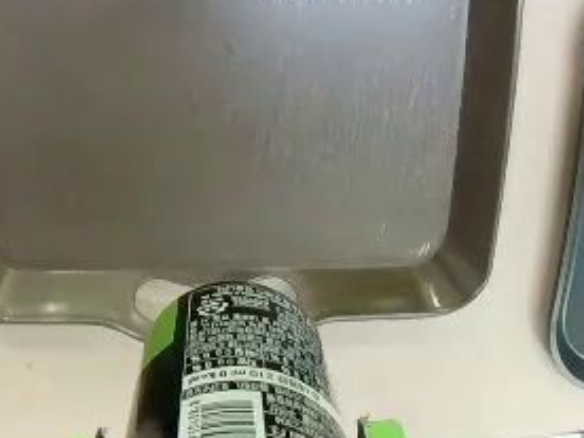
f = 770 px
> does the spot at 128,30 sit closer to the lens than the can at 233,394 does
no
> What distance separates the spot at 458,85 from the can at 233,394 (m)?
That's roughly 0.269 metres.
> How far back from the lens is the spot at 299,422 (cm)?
About 14.5 centimetres.
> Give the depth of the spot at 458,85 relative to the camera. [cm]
It's 38.1 centimetres away.
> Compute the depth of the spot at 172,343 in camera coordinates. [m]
I'd say 0.184 metres.
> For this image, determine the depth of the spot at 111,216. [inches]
Roughly 15.3 inches.
